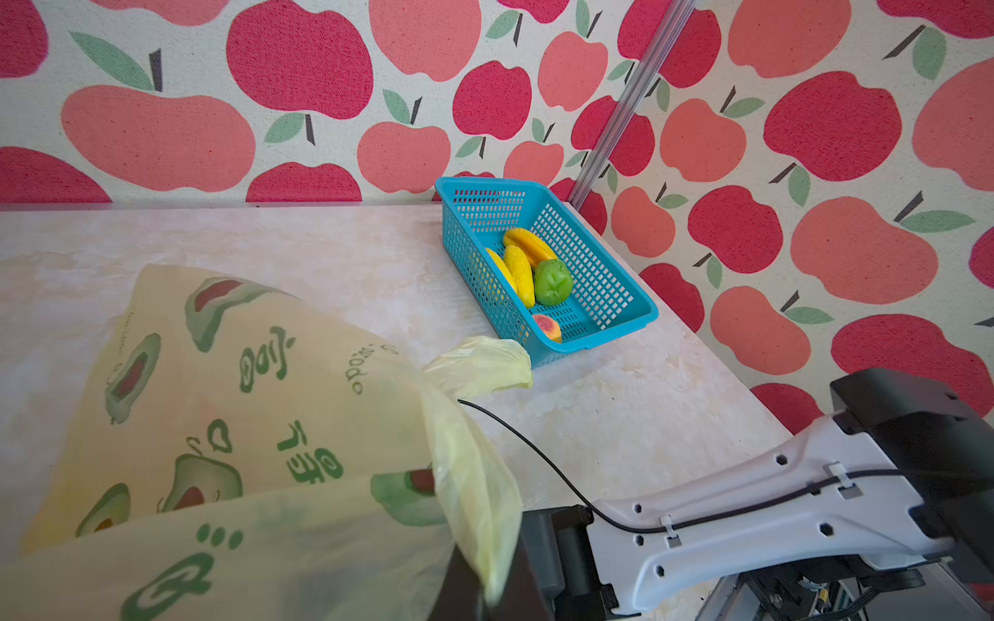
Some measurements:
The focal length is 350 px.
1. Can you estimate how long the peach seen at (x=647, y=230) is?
18.1 centimeters
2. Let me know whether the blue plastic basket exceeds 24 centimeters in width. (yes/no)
yes
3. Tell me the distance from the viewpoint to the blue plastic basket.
61.1 centimeters
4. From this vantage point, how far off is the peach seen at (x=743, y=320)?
72.9 centimeters
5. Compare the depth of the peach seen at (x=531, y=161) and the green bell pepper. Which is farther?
the peach
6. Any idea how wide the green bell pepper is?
6.4 centimeters
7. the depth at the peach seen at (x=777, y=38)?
61.8 centimeters
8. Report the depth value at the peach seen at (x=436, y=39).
55.2 centimeters
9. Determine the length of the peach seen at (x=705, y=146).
17.9 centimeters
